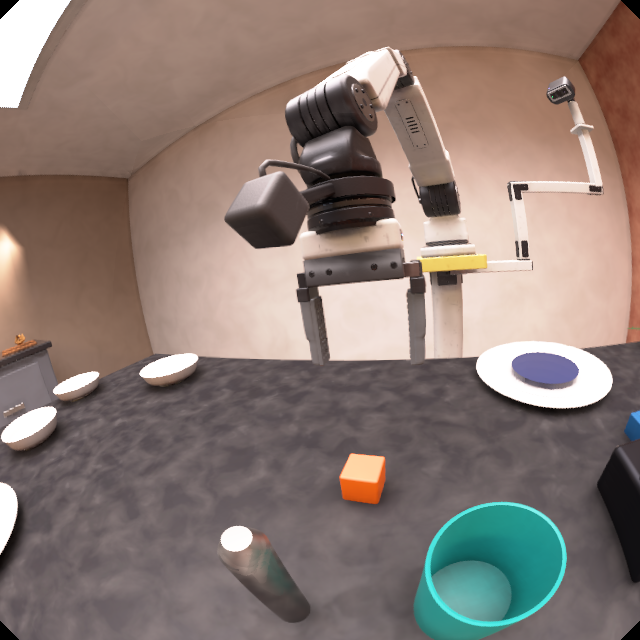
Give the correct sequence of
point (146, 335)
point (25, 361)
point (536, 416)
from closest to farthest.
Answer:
point (536, 416) < point (25, 361) < point (146, 335)

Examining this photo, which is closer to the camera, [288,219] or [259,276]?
[288,219]

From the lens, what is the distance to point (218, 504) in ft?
0.792

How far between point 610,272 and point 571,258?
1.789 feet

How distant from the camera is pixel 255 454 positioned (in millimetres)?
336

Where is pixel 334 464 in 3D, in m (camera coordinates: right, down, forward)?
(0.018, 0.183, 0.301)

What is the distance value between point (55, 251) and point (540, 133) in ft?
18.647

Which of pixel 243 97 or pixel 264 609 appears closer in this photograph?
pixel 264 609

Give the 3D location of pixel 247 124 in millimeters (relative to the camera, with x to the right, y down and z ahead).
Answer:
(-805, -2170, 2303)

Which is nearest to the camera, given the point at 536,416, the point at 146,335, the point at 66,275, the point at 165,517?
the point at 165,517

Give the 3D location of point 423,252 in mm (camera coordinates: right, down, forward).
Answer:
(239, -156, 566)

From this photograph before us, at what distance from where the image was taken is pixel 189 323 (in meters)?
3.303

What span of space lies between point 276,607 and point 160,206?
410.7cm

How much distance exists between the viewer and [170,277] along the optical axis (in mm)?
3248

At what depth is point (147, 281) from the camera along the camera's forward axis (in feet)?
11.443

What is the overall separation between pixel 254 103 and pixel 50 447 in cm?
330.3

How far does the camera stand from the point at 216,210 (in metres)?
2.708

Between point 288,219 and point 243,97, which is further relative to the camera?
point 243,97

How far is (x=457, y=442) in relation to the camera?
29.1cm

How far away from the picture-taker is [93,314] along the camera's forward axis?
285.7cm

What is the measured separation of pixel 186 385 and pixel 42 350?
1.931 m

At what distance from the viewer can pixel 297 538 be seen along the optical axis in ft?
0.640

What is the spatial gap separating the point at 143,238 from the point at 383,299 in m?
3.607
